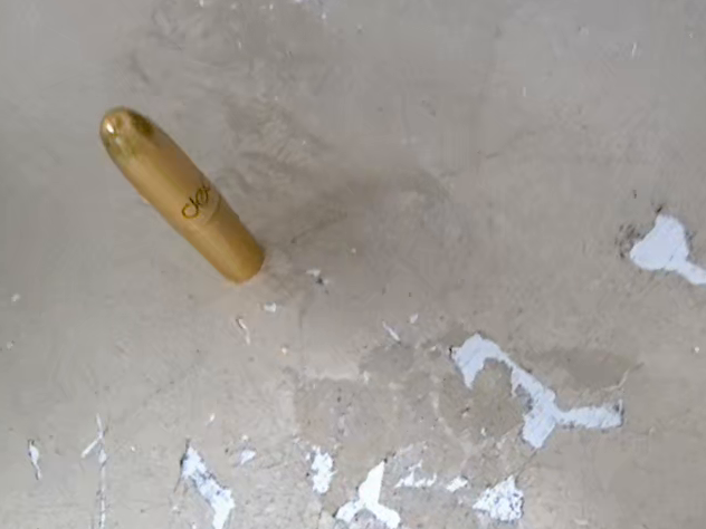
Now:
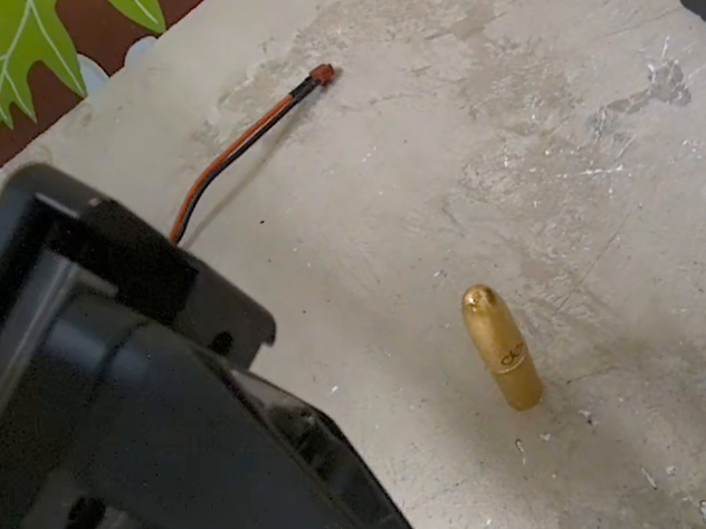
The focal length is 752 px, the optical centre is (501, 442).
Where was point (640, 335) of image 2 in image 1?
[370, 174]
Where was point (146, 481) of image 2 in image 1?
moved
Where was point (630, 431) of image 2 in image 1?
[366, 283]
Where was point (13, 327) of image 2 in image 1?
moved
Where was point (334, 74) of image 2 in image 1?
out of view
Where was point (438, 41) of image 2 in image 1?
out of view
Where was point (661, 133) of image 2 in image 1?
out of view
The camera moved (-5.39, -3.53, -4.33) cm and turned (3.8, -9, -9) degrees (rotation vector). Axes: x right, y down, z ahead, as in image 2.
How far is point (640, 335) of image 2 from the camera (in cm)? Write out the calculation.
In image 1: (370, 174)
Lens distortion: small, but non-square pixels can throw off triangulation
Depth ≈ 34.5 cm
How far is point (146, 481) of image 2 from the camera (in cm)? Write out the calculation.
In image 1: it moved, so can't triangulate
Depth ≈ 10.0 cm
